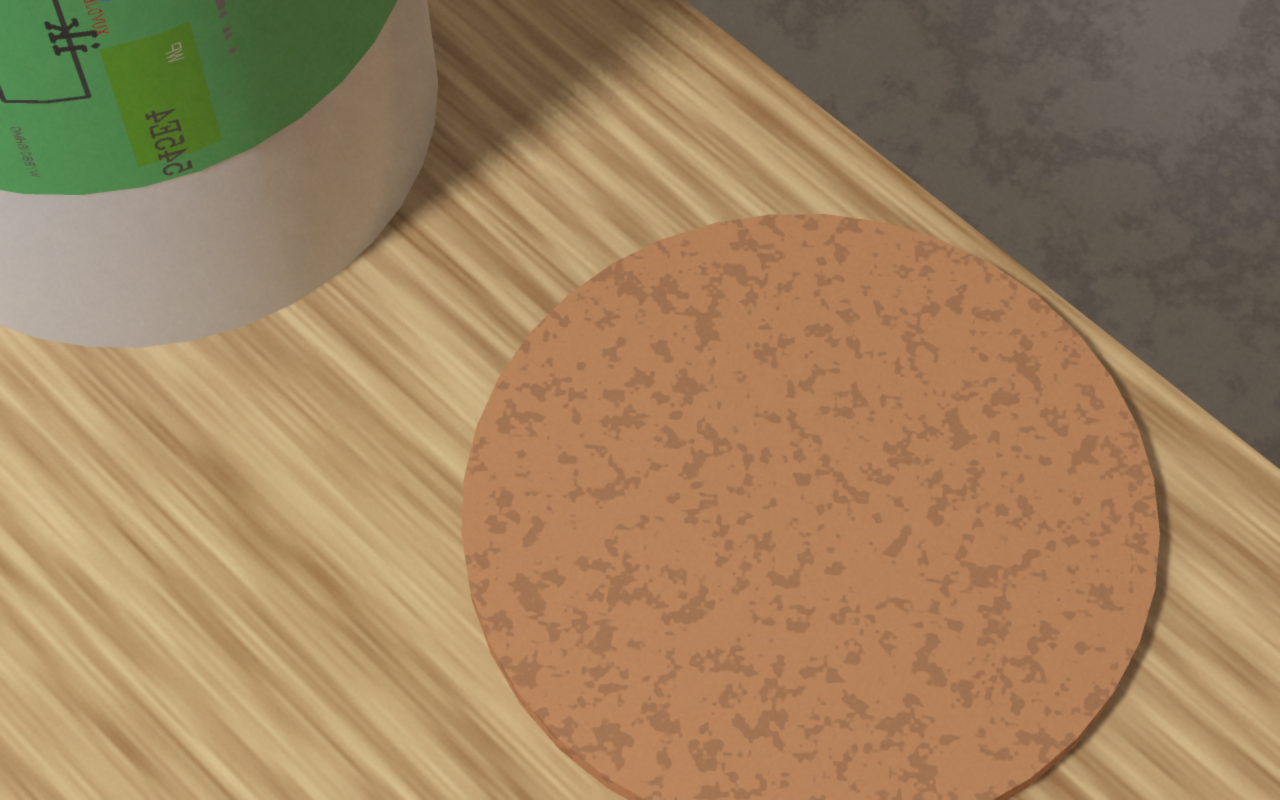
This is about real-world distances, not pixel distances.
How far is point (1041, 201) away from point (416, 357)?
1163 mm

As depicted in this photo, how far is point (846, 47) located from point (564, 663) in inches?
48.92

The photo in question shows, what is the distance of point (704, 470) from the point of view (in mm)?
335

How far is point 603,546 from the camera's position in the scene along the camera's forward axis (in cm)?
33.0

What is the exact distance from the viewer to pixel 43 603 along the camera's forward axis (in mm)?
331

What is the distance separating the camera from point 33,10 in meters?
0.28

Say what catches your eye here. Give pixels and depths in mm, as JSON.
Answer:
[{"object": "coaster", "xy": [809, 520], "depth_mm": 332}]

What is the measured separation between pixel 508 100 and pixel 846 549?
91 millimetres

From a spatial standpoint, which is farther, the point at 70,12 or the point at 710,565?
the point at 710,565

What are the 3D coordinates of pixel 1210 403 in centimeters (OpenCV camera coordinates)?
(33.0, 0.2, 140.6)

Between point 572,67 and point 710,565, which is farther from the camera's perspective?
point 572,67

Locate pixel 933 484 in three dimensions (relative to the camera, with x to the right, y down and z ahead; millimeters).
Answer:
(40, 12, 334)

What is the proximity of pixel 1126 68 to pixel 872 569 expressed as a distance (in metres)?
1.25

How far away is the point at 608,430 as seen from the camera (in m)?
0.34

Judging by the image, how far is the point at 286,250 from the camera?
34.2cm

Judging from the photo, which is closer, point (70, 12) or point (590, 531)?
point (70, 12)

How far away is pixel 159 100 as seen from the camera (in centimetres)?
30.1

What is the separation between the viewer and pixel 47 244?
12.82 inches
